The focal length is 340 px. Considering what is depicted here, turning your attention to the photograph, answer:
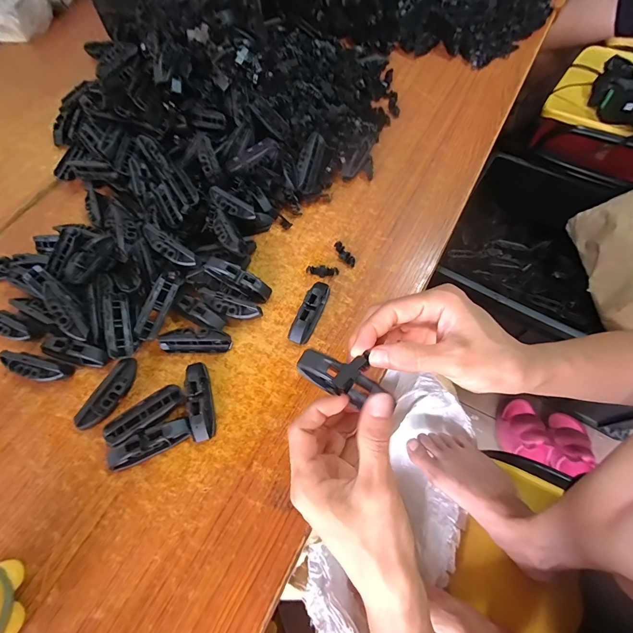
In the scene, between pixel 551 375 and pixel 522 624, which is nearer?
pixel 551 375

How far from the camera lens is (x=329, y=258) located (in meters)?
0.396

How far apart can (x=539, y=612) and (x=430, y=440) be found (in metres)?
0.213

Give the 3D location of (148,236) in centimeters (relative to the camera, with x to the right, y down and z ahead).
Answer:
(-17.9, -8.6, 36.7)

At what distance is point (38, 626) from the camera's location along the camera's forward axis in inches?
10.12

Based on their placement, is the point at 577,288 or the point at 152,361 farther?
the point at 577,288

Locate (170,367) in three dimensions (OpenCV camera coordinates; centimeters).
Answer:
(-14.6, 5.1, 34.5)

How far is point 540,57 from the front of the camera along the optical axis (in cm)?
100.9

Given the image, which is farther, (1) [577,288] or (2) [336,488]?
(1) [577,288]

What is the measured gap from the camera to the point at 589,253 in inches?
30.21

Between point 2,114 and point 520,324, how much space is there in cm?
100.1

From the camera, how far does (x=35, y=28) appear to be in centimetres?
65.6

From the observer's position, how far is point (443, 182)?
0.439m

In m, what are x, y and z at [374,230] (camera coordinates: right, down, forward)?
(0.069, -0.102, 0.411)

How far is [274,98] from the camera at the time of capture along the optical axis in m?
0.444

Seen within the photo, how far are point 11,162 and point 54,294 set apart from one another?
31.6 cm

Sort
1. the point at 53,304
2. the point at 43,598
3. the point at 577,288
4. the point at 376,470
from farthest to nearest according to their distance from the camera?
the point at 577,288, the point at 53,304, the point at 43,598, the point at 376,470

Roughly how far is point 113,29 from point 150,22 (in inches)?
8.07

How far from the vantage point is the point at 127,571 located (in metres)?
0.268

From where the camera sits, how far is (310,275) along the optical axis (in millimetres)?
386

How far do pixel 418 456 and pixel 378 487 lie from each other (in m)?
0.323

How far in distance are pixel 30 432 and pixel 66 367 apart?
65mm

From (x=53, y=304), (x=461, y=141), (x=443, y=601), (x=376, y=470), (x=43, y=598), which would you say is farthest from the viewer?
(x=461, y=141)
